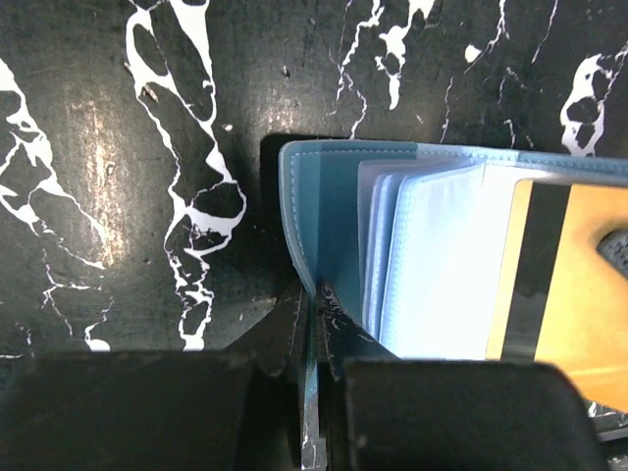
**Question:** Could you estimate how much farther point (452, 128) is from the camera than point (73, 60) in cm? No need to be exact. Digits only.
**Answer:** 4

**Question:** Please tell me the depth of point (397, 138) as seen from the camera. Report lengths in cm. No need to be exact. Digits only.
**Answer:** 14

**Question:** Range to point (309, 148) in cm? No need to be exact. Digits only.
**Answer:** 12

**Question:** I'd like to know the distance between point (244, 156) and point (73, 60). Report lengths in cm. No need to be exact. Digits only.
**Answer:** 6

